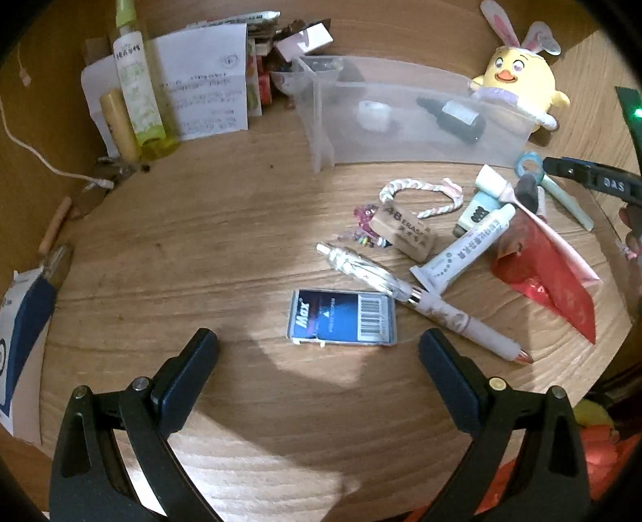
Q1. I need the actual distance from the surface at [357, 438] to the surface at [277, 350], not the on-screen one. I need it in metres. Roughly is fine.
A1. 0.06 metres

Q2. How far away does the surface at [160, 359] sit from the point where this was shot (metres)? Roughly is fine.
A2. 0.11 metres

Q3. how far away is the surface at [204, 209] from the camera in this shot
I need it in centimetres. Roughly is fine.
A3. 17 centimetres

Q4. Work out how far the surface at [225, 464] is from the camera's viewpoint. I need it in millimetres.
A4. 79 millimetres

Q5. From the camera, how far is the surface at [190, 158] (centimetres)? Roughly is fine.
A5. 22 centimetres

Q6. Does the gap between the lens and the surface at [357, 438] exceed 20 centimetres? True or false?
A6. false

